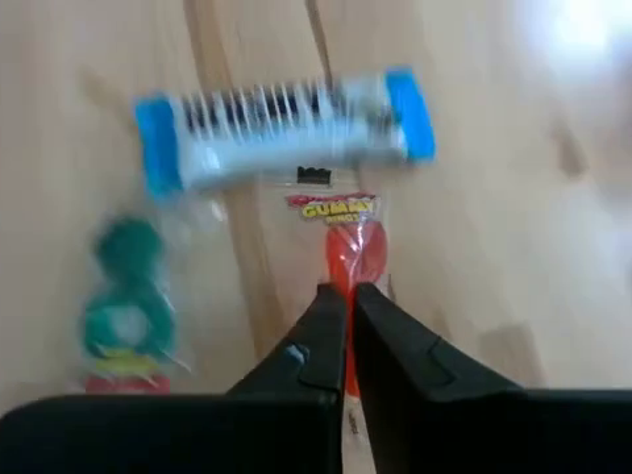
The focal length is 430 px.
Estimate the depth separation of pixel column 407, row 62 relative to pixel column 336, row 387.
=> 0.097 metres
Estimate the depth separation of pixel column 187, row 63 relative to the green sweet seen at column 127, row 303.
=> 0.025 metres
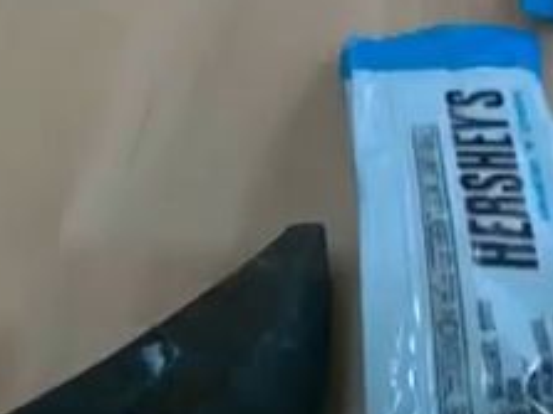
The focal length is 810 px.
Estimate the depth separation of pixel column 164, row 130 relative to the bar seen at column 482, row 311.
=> 0.036 metres
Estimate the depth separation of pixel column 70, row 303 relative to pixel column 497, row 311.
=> 0.023 metres
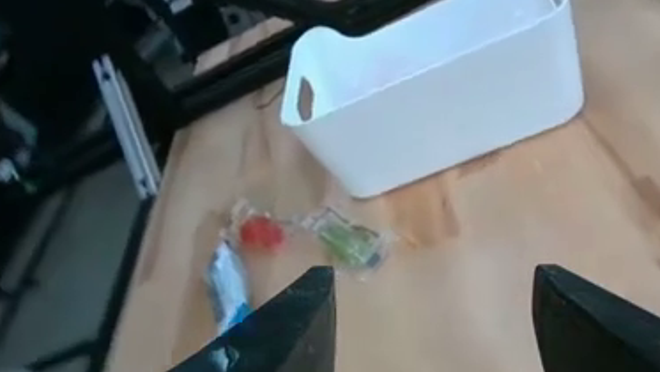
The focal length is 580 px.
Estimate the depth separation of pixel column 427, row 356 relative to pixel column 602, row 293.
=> 0.206 metres
